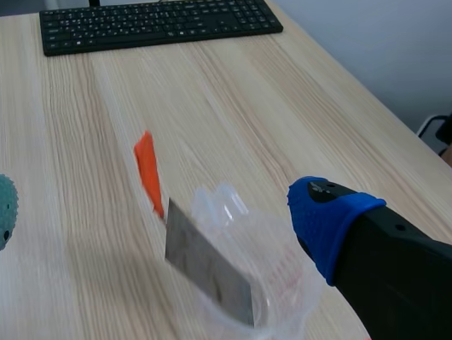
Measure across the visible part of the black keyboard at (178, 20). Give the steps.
Actual span ≈ 41.7 cm
Edge pixels: (42, 34), (270, 11)
Span in the image = √((270 - 42)² + (34 - 11)²) = 229 px
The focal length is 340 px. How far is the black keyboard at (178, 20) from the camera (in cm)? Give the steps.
Depth = focal length × actual span / span in the image = 340 × 41.7 / 229 = 61.9 cm
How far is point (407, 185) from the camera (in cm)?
41.2
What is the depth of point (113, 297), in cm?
30.6
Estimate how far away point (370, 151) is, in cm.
44.5
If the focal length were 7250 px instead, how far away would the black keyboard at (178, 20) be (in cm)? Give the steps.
Depth = focal length × actual span / span in the image = 7250 × 41.7 / 229 = 1320.2 cm
